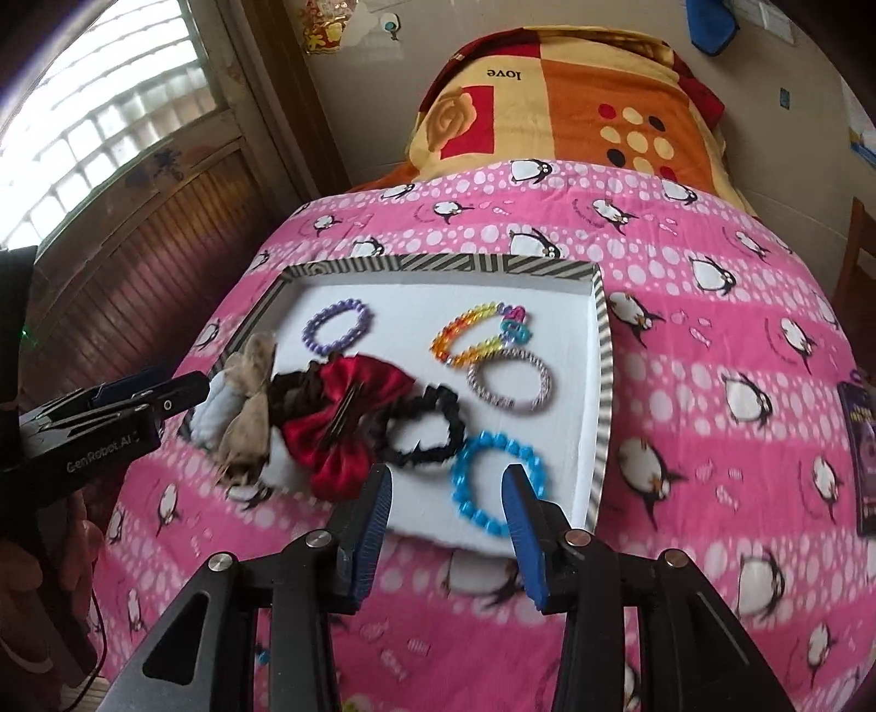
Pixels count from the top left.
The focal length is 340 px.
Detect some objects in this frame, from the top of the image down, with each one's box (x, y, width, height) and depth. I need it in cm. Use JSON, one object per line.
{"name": "purple beaded bracelet", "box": [302, 298, 70, 60], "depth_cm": 29.9}
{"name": "orange beaded bracelet", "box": [430, 302, 101, 66], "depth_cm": 25.3}
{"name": "silver bracelet", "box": [467, 347, 85, 64], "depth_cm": 23.0}
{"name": "red bow hair tie", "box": [280, 354, 134, 147], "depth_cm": 21.3}
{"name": "black scrunchie", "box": [370, 385, 95, 82], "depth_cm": 22.4}
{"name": "blue beaded bracelet", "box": [450, 430, 96, 108], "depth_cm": 19.0}

